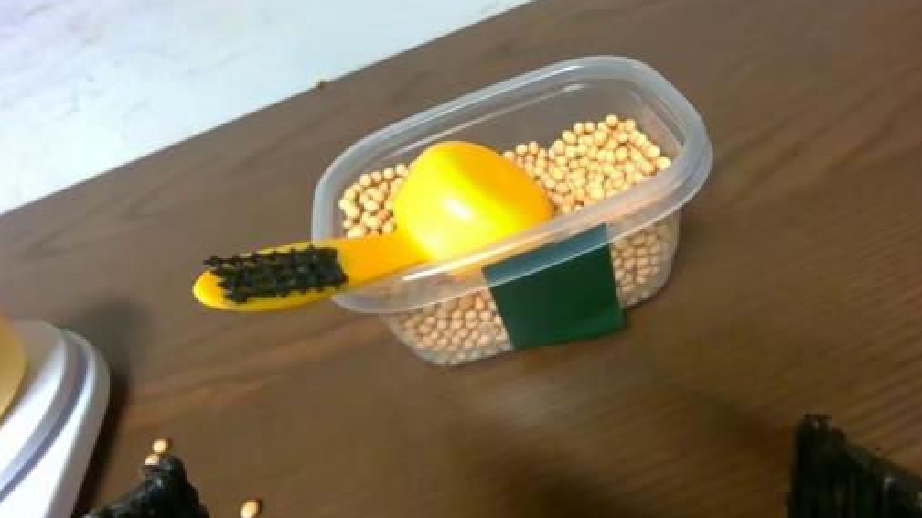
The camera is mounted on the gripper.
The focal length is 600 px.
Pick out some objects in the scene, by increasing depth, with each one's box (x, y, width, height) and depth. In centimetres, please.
- yellow scoop: [194, 141, 358, 170], 21.9 cm
- clear plastic container: [313, 57, 399, 307], 22.9 cm

